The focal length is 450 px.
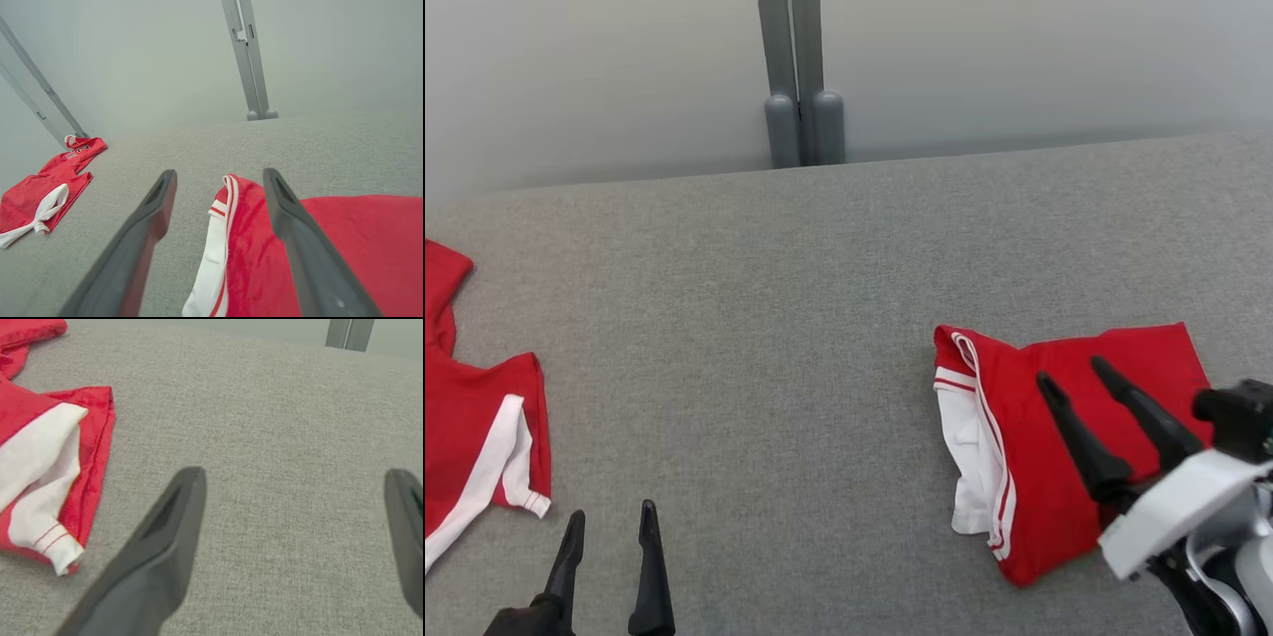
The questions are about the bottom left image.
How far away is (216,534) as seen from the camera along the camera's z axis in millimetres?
227

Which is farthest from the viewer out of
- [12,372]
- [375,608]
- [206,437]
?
[12,372]

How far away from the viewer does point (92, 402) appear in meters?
0.297

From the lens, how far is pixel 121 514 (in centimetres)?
23.7

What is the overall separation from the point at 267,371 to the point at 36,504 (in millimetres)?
224

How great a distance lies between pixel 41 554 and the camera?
20.9 cm

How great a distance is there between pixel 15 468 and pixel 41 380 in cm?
13.5

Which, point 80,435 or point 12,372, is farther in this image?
point 12,372

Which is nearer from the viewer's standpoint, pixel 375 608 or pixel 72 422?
pixel 375 608

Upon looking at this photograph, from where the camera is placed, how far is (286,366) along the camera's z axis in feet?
1.257

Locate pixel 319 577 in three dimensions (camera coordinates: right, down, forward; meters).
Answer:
(0.052, 0.048, 0.208)

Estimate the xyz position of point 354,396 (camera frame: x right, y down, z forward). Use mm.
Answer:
(114, -65, 338)

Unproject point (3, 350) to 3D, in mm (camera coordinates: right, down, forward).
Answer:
(-154, -96, 352)

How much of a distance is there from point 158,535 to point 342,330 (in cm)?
72.6

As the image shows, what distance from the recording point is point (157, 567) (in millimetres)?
81

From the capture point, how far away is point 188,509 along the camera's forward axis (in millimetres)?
93

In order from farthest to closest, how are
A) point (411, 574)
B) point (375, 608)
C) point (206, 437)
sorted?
point (206, 437), point (375, 608), point (411, 574)

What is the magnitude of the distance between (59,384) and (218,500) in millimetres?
163

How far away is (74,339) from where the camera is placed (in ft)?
1.323

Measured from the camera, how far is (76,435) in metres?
0.252

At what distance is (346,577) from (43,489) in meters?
0.151

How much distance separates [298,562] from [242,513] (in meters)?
0.041

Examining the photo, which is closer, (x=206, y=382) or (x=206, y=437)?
(x=206, y=437)
